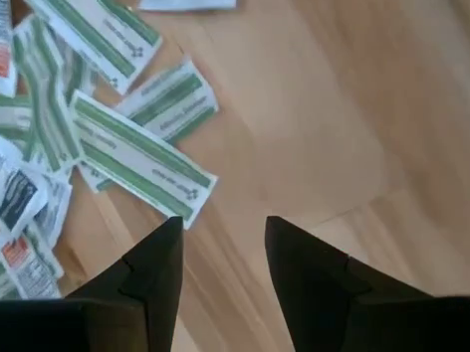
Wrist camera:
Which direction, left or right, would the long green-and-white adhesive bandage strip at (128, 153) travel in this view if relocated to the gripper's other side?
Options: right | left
right

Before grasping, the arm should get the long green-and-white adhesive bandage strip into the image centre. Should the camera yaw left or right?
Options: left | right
left

